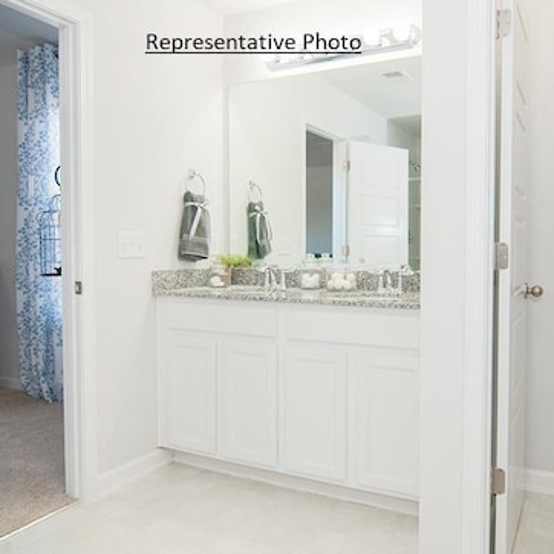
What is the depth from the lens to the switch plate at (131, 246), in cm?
252.6
